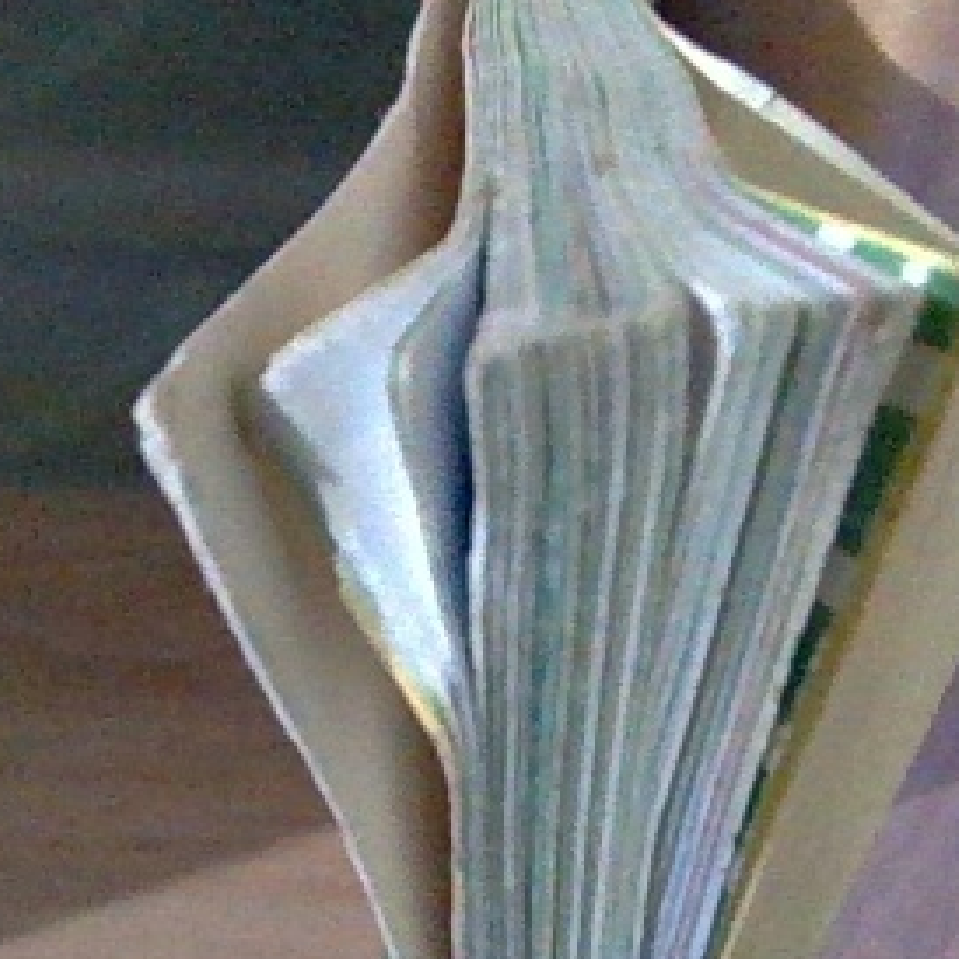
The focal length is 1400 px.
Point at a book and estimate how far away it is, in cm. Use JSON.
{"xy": [600, 470], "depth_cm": 6.1}
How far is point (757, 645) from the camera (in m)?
0.07
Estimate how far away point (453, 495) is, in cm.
6.3
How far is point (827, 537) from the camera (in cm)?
6.4
